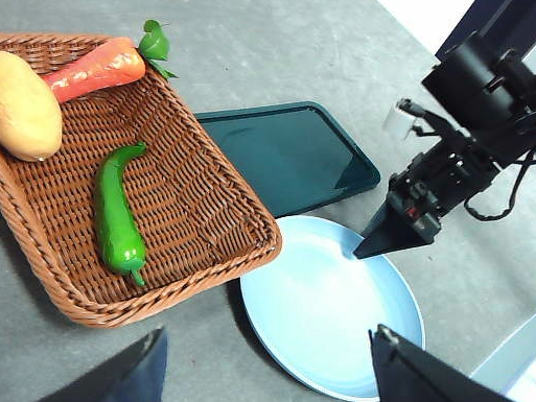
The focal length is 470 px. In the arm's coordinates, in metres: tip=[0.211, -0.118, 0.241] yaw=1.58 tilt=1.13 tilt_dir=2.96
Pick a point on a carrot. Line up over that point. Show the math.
Carrot: at (95, 69)
Going straight down, the gripper lands: below the picture
Error right in the picture ≈ -0.113 m
Error up in the picture ≈ 0.345 m
Picture right, in the arm's axes = (cos(yaw), sin(yaw)) = (cos(1.58), sin(1.58)) = (-0.009, 1.000)
Picture up, in the arm's axes = (-sin(yaw), cos(yaw)) = (-1.000, -0.009)
Move = error right × picture right + error up × picture up = -0.113 × (-0.009, 1.000) + 0.345 × (-1.000, -0.009) = (-0.344, -0.116) m
Target = tip + move = (0.211, -0.118) + (-0.344, -0.116) = (-0.133, -0.234) m
Distance to move = √((-0.344)² + (-0.116)²) = 0.363 m
Already lined up (within 0.02 m)? 0.363 ≥ 0.02, so no
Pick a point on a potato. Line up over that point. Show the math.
Potato: at (12, 104)
Going straight down, the gripper lands: below the picture
Error right in the picture ≈ -0.152 m
Error up in the picture ≈ 0.251 m
Picture right, in the arm's axes = (cos(yaw), sin(yaw)) = (cos(1.58), sin(1.58)) = (-0.009, 1.000)
Picture up, in the arm's axes = (-sin(yaw), cos(yaw)) = (-1.000, -0.009)
Move = error right × picture right + error up × picture up = -0.152 × (-0.009, 1.000) + 0.251 × (-1.000, -0.009) = (-0.250, -0.154) m
Target = tip + move = (0.211, -0.118) + (-0.250, -0.154) = (-0.039, -0.272) m
Distance to move = √((-0.250)² + (-0.154)²) = 0.294 m
Already lined up (within 0.02 m)? 0.294 ≥ 0.02, so no
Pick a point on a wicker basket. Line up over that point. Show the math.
Wicker basket: at (202, 194)
Going straight down, the gripper lands: below the picture
Error right in the picture ≈ 0.006 m
Error up in the picture ≈ 0.262 m
Picture right, in the arm's axes = (cos(yaw), sin(yaw)) = (cos(1.58), sin(1.58)) = (-0.009, 1.000)
Picture up, in the arm's axes = (-sin(yaw), cos(yaw)) = (-1.000, -0.009)
Move = error right × picture right + error up × picture up = 0.006 × (-0.009, 1.000) + 0.262 × (-1.000, -0.009) = (-0.262, 0.004) m
Target = tip + move = (0.211, -0.118) + (-0.262, 0.004) = (-0.051, -0.114) m
Distance to move = √((-0.262)² + 0.004²) = 0.262 m
Already lined up (within 0.02 m)? 0.262 ≥ 0.02, so no
